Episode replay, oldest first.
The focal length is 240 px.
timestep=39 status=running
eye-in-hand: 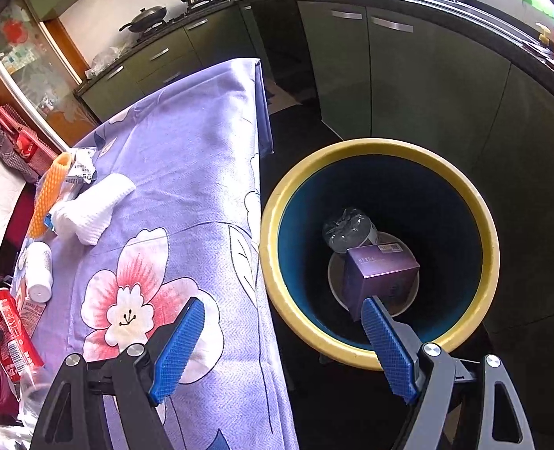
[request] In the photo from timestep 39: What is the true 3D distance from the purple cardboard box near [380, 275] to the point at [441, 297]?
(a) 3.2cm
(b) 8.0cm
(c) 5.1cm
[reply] b
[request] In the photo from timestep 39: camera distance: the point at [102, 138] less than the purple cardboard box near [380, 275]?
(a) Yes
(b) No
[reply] b
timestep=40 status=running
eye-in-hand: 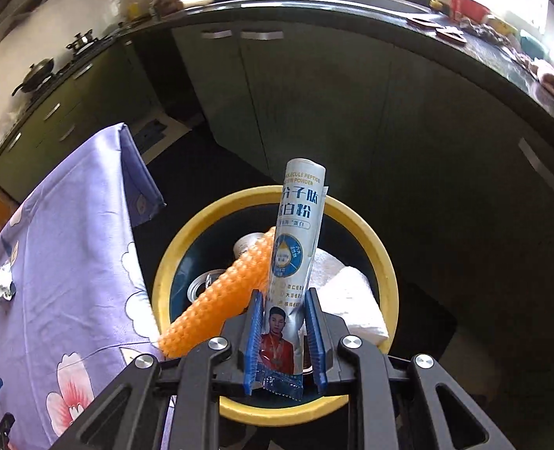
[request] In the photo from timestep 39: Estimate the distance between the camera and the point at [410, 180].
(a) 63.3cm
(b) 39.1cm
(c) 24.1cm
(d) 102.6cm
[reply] c
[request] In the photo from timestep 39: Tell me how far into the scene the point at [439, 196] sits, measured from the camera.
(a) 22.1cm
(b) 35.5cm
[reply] a
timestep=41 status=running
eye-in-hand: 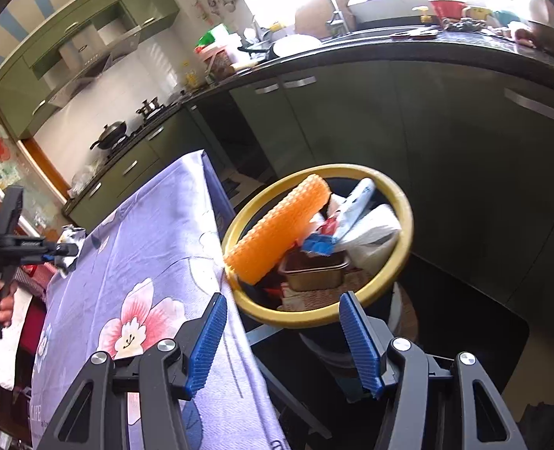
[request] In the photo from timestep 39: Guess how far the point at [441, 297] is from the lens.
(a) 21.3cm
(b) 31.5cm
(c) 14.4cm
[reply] a
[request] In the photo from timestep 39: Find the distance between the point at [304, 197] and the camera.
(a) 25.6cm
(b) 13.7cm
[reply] a
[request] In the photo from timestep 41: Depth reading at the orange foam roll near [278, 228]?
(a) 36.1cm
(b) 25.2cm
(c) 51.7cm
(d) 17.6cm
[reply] b
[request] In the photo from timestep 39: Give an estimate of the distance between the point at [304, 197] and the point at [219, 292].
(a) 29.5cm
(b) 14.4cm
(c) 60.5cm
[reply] b
